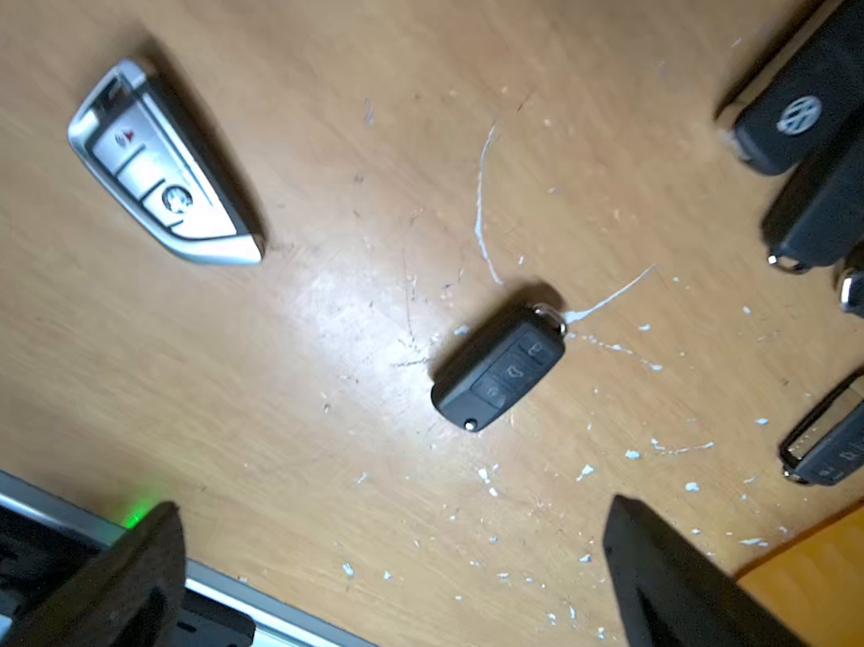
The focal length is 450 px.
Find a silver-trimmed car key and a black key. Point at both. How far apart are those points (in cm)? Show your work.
Silver-trimmed car key: pixel (135, 139), depth ≈ 15.7 cm
Black key: pixel (848, 181), depth ≈ 17.2 cm
Gap in the image plane ≈ 26.5 cm
Depth gap = 17.2 - 15.7 = 1.5 cm
Total distance = sqrt(gap in the image plane^2 + depth gap^2) = sqrt(26.5^2 + 1.5^2) = 26.5 cm
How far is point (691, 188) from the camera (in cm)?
18.6
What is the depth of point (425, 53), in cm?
16.1
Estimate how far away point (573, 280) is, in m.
0.203
